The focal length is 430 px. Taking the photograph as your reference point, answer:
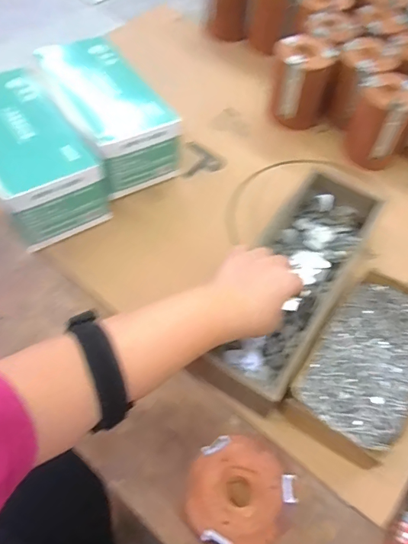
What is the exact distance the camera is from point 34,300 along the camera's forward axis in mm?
488

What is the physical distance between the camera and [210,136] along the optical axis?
2.026 feet

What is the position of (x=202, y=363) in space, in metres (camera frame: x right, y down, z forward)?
(-0.001, 0.083, 0.383)

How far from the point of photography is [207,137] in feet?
2.019

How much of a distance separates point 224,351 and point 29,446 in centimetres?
19.2

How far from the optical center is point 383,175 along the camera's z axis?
23.00 inches

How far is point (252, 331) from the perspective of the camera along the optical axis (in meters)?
0.355

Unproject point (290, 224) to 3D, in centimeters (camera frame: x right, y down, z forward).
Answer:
(10.3, -5.6, 50.4)

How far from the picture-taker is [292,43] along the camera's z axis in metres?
0.584

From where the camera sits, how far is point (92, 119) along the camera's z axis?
507 mm

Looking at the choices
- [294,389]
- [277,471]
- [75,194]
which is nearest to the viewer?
[277,471]

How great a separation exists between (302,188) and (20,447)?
1.230ft

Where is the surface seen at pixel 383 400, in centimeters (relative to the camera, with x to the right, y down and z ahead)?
(16.7, 11.9, 38.2)

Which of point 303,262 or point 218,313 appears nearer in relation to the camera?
point 218,313

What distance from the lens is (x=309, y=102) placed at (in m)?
0.599

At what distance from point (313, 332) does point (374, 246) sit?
7.75 inches

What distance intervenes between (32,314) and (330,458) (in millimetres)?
344

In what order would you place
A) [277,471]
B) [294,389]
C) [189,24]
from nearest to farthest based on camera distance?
1. [277,471]
2. [294,389]
3. [189,24]

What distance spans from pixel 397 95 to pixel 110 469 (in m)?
0.540

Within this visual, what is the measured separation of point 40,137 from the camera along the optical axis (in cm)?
47.2

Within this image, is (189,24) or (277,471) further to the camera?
(189,24)

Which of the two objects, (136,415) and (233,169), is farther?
(233,169)

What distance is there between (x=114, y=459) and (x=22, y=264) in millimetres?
246
